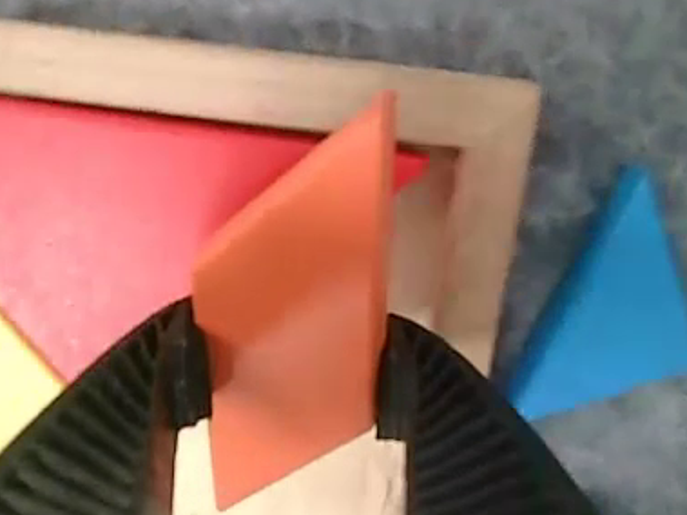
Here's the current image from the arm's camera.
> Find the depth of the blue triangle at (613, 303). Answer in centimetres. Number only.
13.7
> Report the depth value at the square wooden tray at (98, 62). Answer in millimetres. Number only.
123
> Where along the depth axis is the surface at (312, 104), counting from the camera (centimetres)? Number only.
12.5
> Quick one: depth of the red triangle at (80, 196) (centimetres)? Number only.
12.9
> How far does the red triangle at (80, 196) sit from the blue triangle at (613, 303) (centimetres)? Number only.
8.8
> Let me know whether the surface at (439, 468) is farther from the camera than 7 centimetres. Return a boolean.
True
